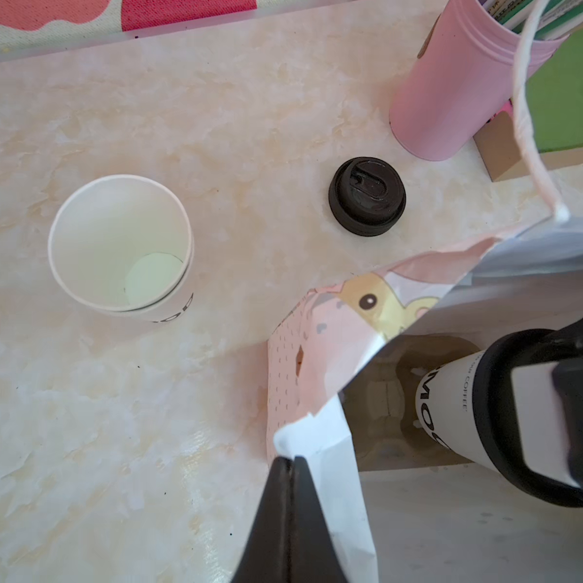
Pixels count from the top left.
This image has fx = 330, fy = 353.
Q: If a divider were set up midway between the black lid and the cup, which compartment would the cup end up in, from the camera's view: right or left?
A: Left.
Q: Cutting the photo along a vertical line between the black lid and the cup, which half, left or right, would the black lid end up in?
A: Right.
